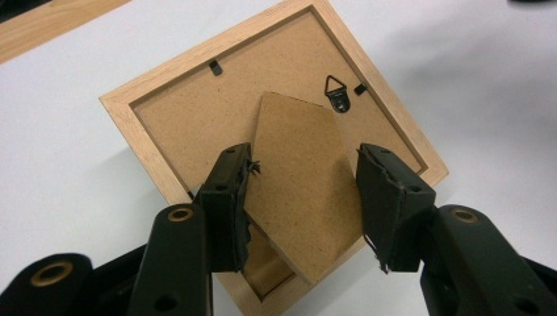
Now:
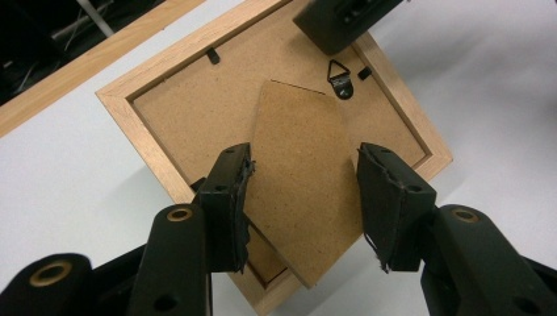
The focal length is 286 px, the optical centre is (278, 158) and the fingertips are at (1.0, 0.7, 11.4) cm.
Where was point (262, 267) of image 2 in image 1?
[258, 279]
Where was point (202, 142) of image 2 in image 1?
[202, 150]
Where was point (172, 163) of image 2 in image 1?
[171, 170]
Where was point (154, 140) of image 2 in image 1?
[154, 145]
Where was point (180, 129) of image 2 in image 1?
[181, 136]
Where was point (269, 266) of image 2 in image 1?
[266, 278]
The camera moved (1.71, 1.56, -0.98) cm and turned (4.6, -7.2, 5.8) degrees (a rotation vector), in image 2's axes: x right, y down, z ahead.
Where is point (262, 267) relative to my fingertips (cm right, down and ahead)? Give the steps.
In image 1: (258, 279)
Lens distortion: small
With the camera's turn undone = (258, 279) rotated by (-4.6, 7.2, -5.8) degrees = (308, 307)
Shift in x = 308 - 262 = 46 px
Pixels from centre = 308 - 278 = 30 px
Depth = (focal length · move right - pixels from centre · move ahead) / shift = (286 · 1.71 - 30 · (-0.98)) / 46 = (489.06 - (-29.4)) / 46 = 518.46 / 46 = 11.3 cm
Right of the camera = (x - centre x) · depth / focal length = (262 - 278) · 11.3 / 286 = -0.6 cm
Down from the camera = (y - centre y) · depth / focal length = (267 - 158) · 11.3 / 286 = 4.3 cm
From the fingertips = (right, down, depth) - fingertips = (-0.6, 4.3, 11.3) - (1.0, 0.7, 11.4) = (-1.6, 3.6, -0.1) cm
Is that point where the fingertips would close? no
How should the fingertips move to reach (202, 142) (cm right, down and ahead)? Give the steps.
In image 1: (202, 150)
Lens distortion: small
With the camera's turn undone = (202, 150) rotated by (-4.6, 7.2, -5.8) degrees = (240, 179)
Shift in x = 240 - 202 = 38 px
Pixels from centre = 240 - 278 = -38 px
Depth = (focal length · move right - pixels from centre · move ahead) / shift = (286 · 1.71 - (-38) · (-0.98)) / 38 = (489.06 - 37.24) / 38 = 451.82 / 38 = 11.9 cm
Right of the camera = (x - centre x) · depth / focal length = (202 - 278) · 11.9 / 286 = -3.2 cm
Down from the camera = (y - centre y) · depth / focal length = (142 - 158) · 11.9 / 286 = -0.7 cm
From the fingertips = (right, down, depth) - fingertips = (-3.2, -0.7, 11.9) - (1.0, 0.7, 11.4) = (-4.2, -1.4, 0.5) cm
Is that point where the fingertips would close? maybe
